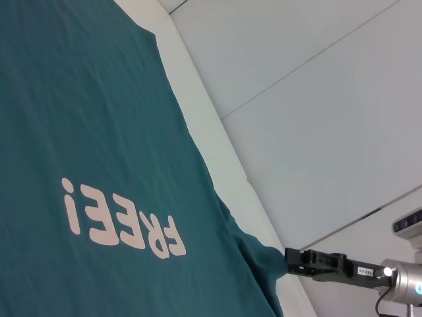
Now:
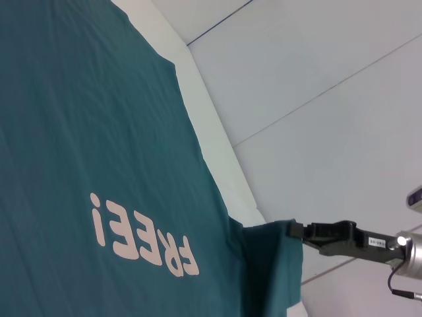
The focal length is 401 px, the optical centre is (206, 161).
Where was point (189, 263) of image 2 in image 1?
[175, 243]
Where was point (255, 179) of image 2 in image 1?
[244, 151]
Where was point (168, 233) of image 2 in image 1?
[151, 214]
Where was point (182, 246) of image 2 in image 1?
[168, 226]
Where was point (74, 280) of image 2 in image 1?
[44, 274]
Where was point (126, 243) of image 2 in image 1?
[104, 229]
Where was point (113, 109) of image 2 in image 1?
[87, 85]
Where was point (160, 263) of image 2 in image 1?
[143, 247]
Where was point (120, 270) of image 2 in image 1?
[98, 258]
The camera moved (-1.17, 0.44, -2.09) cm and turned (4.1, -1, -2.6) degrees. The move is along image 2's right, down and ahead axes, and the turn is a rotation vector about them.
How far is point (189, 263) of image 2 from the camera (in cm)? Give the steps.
Match in image 1: (175, 243)
Lens distortion: small
Corrected for the turn = (175, 243) rotated by (-4.1, 1, 2.6) degrees = (177, 272)
Parallax in x = 177 − 189 = -12 px
Pixels from centre = 177 − 206 = -29 px
Depth = (focal length × move right − pixels from centre × move ahead) ÷ parallax = (401 × (-1.17) − (-29) × (-2.09)) ÷ (-12) = (-469.17 − 60.61) ÷ (-12) = -529.78 ÷ (-12) = 44.1 cm
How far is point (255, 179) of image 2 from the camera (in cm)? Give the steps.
Match in image 1: (244, 151)
Lens distortion: small
Corrected for the turn = (244, 151) rotated by (-4.1, 1, 2.6) degrees = (251, 182)
Parallax in x = 251 − 255 = -4 px, too small to triangulate
Depth ≈ 99.6 cm
